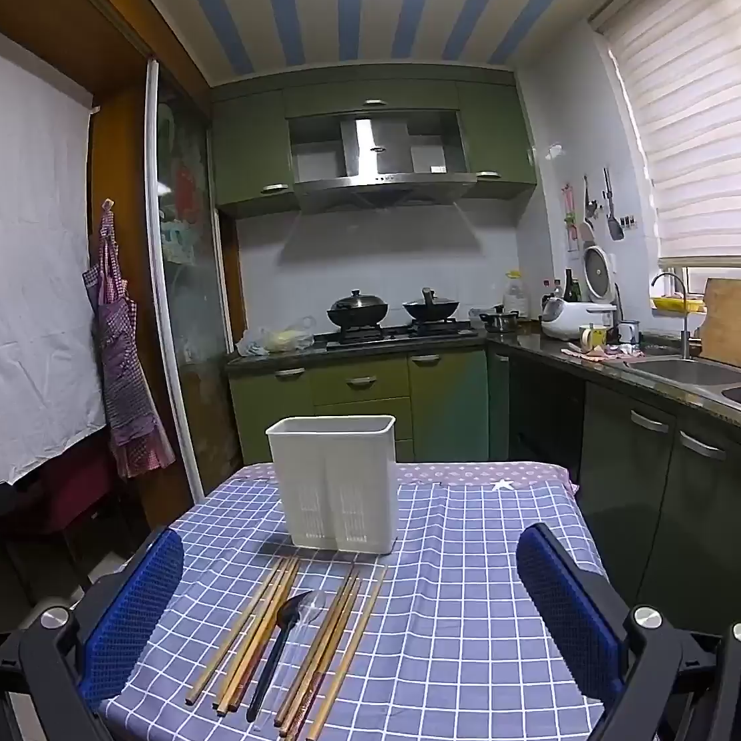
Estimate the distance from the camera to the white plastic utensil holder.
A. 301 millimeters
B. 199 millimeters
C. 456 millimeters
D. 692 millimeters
C. 456 millimeters
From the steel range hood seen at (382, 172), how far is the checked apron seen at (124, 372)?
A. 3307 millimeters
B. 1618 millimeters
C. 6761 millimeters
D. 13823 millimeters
B. 1618 millimeters
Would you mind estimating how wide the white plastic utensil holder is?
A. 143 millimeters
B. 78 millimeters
A. 143 millimeters
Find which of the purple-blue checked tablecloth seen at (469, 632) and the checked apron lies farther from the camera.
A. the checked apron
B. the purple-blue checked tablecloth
A. the checked apron
